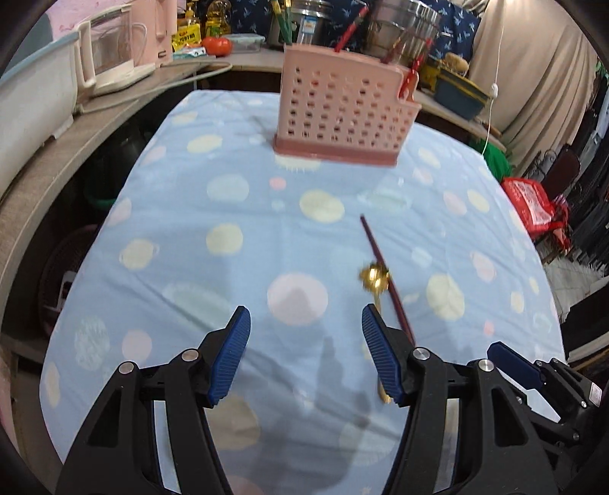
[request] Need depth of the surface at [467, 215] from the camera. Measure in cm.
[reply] 28.9 cm
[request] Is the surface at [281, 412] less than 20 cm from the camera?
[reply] yes
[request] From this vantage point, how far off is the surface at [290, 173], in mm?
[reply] 272 mm
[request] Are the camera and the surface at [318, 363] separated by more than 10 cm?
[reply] yes
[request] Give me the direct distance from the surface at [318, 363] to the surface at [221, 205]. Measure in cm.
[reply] 17.6 cm
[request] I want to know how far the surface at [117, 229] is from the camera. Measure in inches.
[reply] 7.6 in
